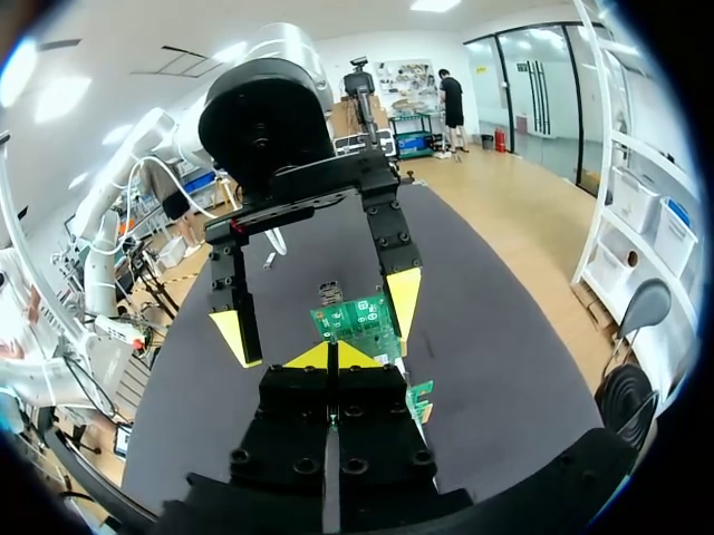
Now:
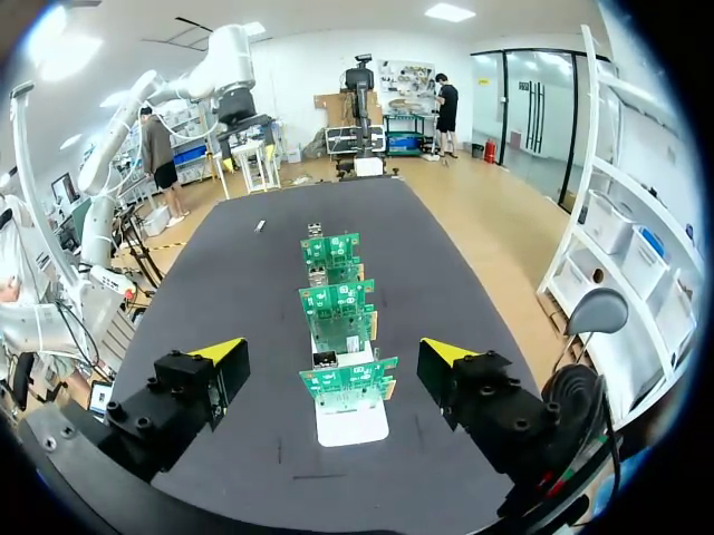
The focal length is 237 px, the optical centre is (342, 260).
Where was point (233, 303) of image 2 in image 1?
hidden
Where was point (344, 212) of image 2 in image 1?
[366, 230]
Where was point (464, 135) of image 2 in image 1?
[472, 127]
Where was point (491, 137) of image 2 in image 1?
[499, 125]
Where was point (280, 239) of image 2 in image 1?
[295, 272]
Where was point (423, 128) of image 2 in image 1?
[430, 126]
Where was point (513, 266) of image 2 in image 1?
[545, 259]
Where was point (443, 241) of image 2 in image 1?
[489, 254]
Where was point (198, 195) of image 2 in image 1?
hidden
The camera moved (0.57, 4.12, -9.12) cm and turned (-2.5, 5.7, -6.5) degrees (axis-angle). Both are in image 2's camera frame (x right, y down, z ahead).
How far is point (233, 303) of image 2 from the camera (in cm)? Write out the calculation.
Match in image 1: hidden, so can't triangulate
Estimated depth ≈ 38.9 cm
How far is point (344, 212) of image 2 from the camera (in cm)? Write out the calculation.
Match in image 1: (366, 230)
Lens distortion: small
Corrected for the turn = (366, 230) rotated by (2.5, -5.7, 6.5) degrees = (346, 221)
Shift in y = 221 - 212 = 9 px, too small to triangulate
Estimated depth ≈ 61.1 cm
